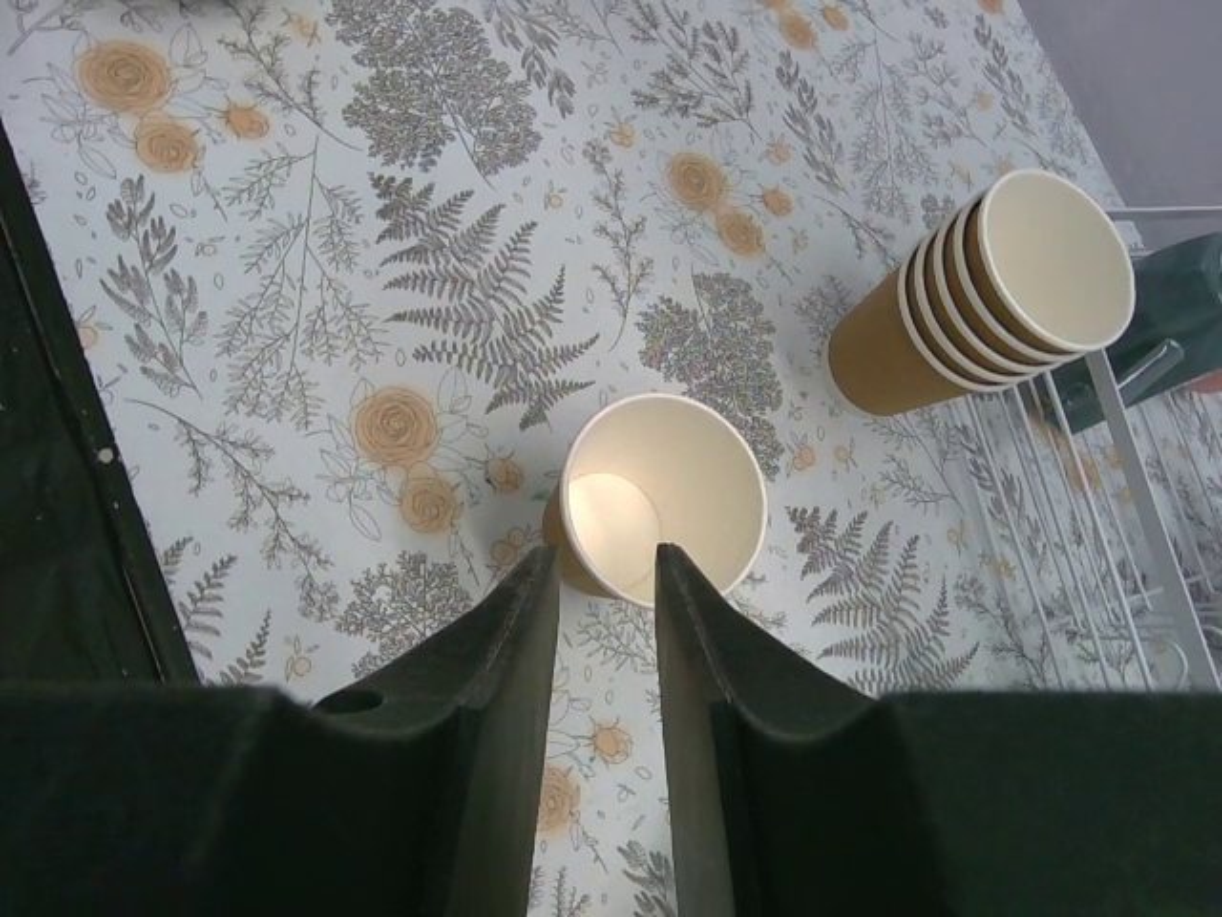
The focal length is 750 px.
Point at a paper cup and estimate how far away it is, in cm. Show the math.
Location: (1051, 268)
Edge pixels: (984, 198), (1120, 335)
Apparent span = √((1120 − 984)² + (335 − 198)²) = 193 px
True span ≈ 8.7 cm
Distance from the camera = focal length × true span / apparent span = 750 × 8.7 / 193 = 33.8 cm
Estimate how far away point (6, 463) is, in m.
0.310
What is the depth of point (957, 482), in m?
0.465
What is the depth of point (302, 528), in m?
0.339
